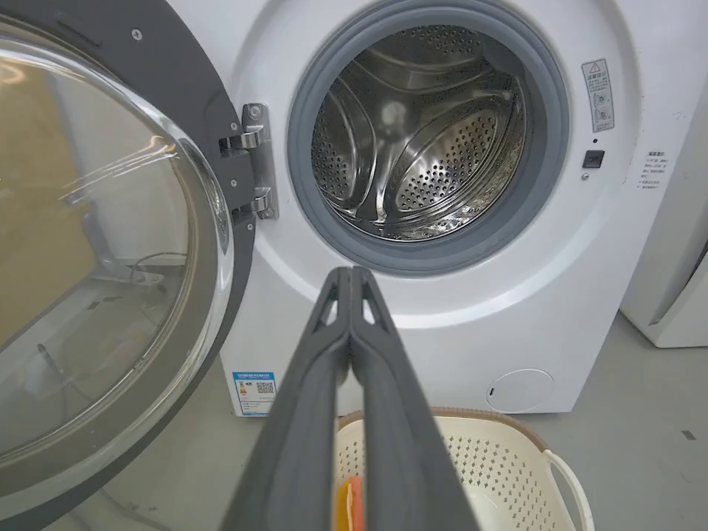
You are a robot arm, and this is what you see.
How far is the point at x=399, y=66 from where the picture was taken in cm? 69.0
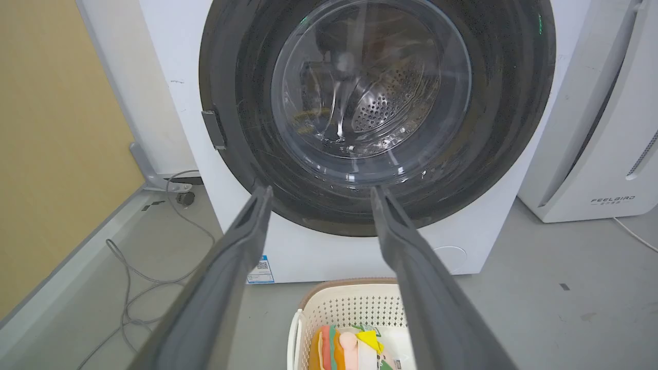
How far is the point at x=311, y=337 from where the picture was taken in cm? 47.4
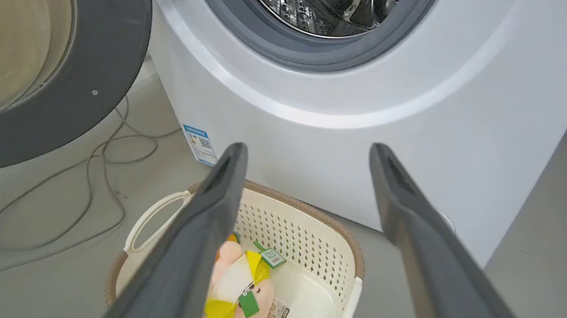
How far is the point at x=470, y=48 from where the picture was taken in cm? 28.3
